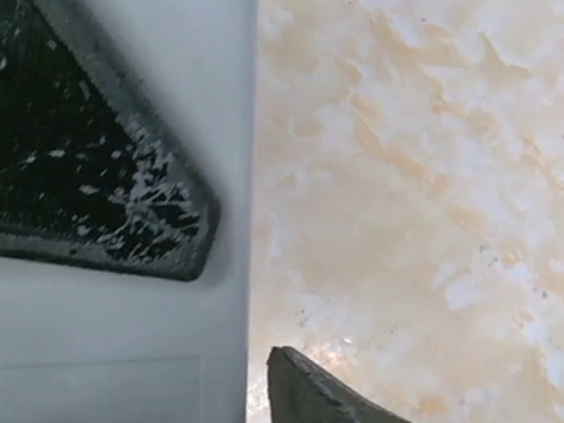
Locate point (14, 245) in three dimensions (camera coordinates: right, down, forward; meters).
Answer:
(-0.033, 0.004, 0.078)

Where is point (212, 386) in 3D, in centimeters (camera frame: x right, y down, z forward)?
(-1.1, 2.8, 10.3)

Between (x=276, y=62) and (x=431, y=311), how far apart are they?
0.440 feet

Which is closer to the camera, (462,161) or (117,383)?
(117,383)

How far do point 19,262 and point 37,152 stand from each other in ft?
0.066

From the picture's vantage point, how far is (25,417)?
0.097 m

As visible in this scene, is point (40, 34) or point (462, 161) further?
point (462, 161)

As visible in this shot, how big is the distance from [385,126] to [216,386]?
227 mm

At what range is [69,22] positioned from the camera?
71mm

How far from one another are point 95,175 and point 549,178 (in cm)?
28.2

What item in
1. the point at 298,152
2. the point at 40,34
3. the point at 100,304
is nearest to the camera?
the point at 40,34

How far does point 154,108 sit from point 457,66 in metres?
0.255

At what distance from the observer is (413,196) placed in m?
0.318

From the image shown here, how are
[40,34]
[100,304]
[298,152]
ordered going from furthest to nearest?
[298,152]
[100,304]
[40,34]

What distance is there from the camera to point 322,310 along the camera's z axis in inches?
12.52

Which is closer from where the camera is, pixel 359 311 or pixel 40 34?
pixel 40 34

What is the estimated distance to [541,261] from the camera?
0.327 meters

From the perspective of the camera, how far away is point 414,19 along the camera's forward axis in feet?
1.022

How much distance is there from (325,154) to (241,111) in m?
0.227

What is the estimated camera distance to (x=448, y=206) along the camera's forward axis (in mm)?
320

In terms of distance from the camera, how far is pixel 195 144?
86mm

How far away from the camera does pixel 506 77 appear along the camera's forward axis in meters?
0.318

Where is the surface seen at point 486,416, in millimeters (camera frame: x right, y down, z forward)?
(94, 97, 331)
